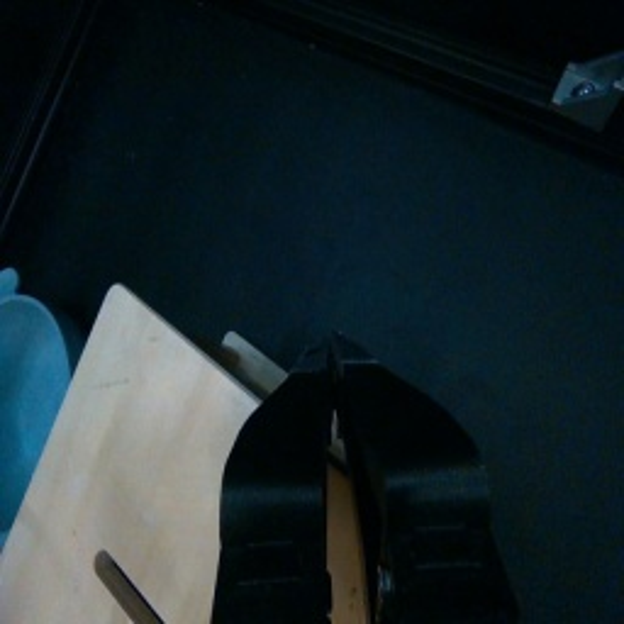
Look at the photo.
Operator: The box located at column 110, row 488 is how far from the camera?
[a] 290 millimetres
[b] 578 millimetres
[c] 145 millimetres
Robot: c
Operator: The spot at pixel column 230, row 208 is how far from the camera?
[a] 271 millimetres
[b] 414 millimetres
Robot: a
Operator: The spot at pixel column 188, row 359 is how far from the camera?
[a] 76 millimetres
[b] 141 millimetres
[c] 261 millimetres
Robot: b
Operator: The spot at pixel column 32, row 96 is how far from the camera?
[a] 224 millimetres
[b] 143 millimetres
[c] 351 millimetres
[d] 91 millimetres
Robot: c
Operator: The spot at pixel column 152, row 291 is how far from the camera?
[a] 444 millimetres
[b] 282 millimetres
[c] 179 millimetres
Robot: b
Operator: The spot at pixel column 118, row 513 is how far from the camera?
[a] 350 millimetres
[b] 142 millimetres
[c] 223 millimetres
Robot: b
